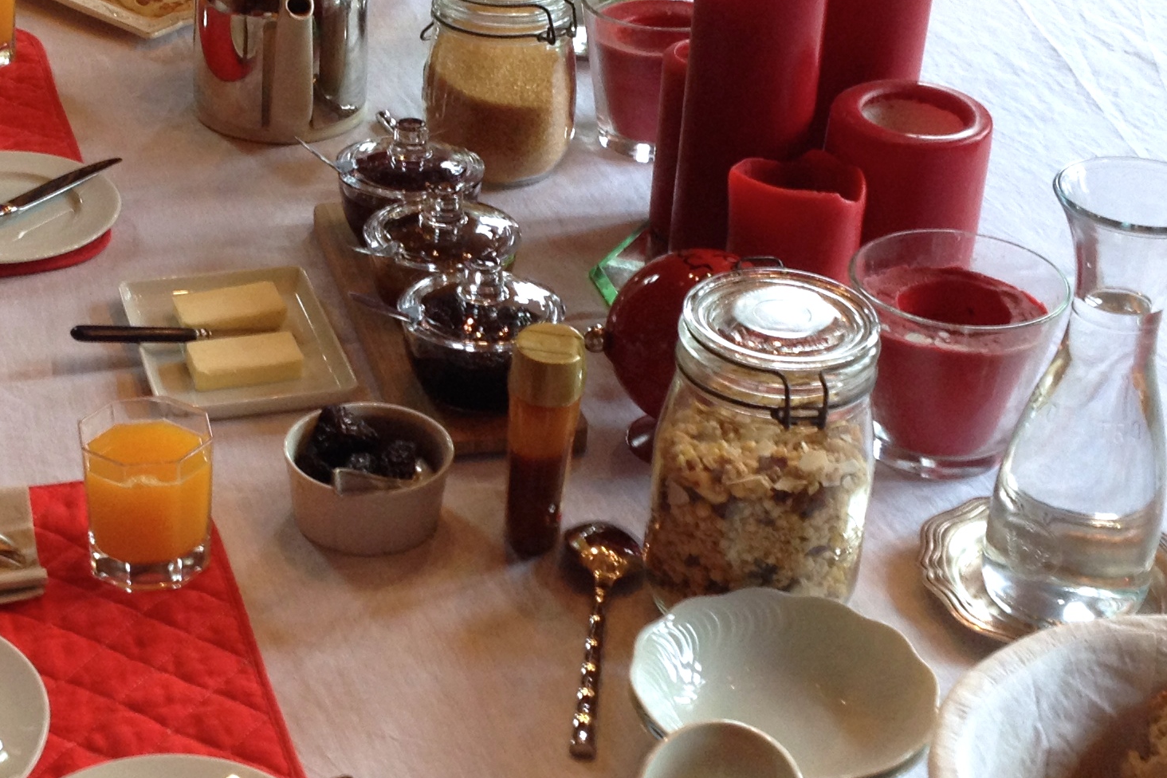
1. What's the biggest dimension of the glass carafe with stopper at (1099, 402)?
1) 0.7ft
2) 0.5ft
1
